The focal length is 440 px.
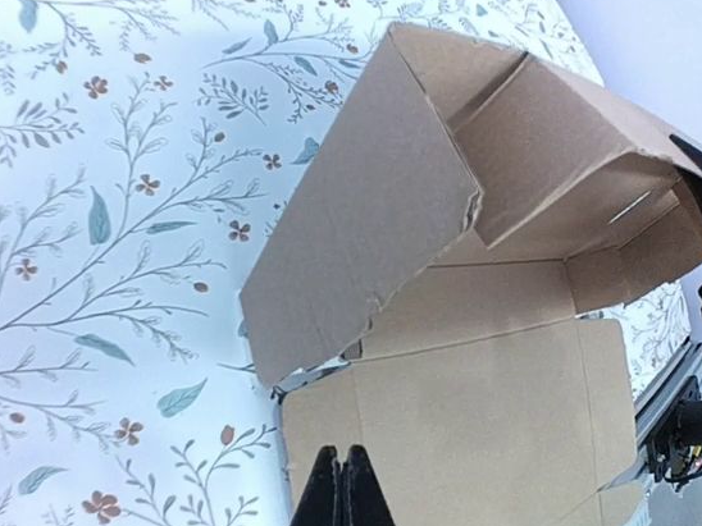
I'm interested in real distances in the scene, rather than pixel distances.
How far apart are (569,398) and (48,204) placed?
0.43 m

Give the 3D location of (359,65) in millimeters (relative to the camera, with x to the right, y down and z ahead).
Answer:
(8, -164, 338)

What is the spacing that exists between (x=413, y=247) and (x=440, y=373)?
0.18 m

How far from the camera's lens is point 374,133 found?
0.465 feet

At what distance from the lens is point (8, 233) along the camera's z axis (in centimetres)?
19.0

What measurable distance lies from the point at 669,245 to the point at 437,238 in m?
0.28

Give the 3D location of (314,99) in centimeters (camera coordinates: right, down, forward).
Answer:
(-2.7, -12.2, 30.8)

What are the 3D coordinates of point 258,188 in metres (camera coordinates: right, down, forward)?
(-0.059, -0.047, 0.269)

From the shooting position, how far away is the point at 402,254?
0.13 metres

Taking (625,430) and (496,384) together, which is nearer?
(496,384)

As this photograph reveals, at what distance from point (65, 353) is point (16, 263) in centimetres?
5.7

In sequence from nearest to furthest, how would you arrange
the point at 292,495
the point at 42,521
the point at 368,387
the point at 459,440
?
the point at 42,521 < the point at 292,495 < the point at 368,387 < the point at 459,440

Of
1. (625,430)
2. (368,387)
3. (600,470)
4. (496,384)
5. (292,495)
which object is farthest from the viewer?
(625,430)

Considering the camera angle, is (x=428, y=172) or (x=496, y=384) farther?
(x=496, y=384)

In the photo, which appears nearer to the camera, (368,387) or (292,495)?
(292,495)

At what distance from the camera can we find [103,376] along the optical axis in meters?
0.20

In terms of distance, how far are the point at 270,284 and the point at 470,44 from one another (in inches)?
5.35

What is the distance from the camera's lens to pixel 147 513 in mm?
190

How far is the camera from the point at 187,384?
220 mm

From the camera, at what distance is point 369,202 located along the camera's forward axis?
0.14 meters

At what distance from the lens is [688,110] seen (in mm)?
527

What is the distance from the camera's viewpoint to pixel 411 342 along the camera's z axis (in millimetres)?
283

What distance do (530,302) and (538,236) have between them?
7.5cm
